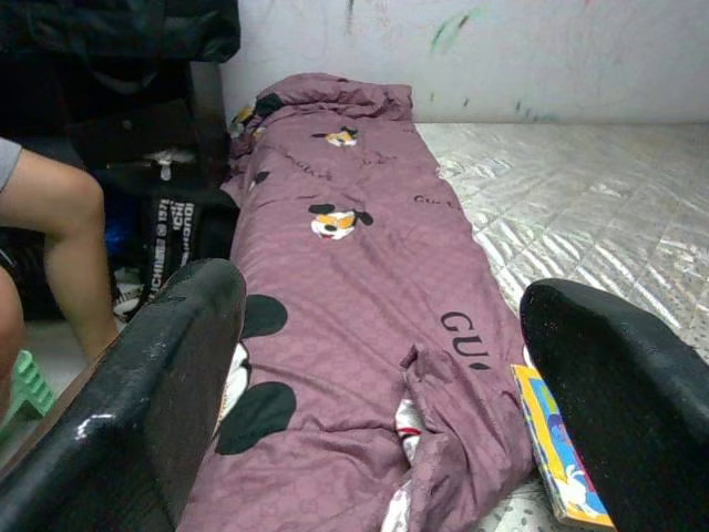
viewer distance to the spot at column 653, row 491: 0.06 m
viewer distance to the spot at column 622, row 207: 0.96 m
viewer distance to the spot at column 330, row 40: 1.29 m
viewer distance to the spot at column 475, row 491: 0.38 m
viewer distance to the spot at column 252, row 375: 0.52 m
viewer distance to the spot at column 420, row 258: 0.72 m
